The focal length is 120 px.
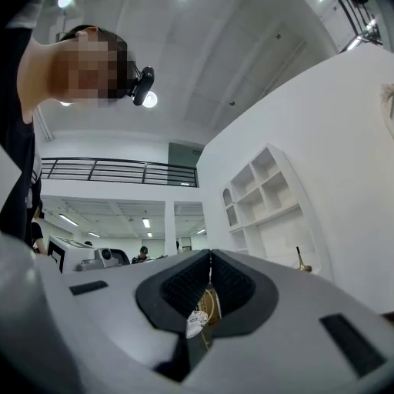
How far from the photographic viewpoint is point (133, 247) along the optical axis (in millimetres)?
5653

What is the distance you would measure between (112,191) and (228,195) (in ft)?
7.88

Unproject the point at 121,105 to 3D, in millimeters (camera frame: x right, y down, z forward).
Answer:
(-2765, -3186, 3171)

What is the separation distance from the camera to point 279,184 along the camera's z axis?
100.2 centimetres

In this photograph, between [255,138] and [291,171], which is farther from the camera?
[255,138]

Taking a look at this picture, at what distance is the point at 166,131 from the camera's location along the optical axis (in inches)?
152.91

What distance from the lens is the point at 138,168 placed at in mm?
2997

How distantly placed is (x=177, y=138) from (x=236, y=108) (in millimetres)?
2771

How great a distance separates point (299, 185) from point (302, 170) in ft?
0.50

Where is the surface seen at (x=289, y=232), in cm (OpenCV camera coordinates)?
(74.8, 30.4, 76.7)

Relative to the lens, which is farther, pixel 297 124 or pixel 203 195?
pixel 203 195

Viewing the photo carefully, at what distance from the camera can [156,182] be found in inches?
118.53

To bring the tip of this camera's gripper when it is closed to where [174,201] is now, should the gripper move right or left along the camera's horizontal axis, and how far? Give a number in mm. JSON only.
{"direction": "left", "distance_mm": 534}

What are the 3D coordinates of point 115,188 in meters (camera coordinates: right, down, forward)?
(-1.790, -0.167, 2.332)

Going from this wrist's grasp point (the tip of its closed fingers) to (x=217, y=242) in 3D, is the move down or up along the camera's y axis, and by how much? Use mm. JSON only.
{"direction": "down", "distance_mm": 791}

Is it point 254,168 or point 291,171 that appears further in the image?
point 254,168

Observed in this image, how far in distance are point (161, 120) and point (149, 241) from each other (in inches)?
235.23

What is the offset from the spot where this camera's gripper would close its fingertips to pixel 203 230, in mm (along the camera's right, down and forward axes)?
(336, 1793, 6157)

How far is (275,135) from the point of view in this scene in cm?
104.0

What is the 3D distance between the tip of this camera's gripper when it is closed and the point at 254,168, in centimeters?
122.2

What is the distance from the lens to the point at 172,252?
2.21 meters

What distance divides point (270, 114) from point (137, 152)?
365.0cm

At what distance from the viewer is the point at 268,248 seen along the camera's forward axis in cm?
107.6

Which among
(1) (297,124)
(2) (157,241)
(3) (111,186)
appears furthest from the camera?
(2) (157,241)

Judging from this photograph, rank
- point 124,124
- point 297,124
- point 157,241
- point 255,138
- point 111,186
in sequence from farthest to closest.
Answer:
point 157,241, point 124,124, point 111,186, point 255,138, point 297,124

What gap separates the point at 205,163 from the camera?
2860 millimetres

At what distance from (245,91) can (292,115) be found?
13.696ft
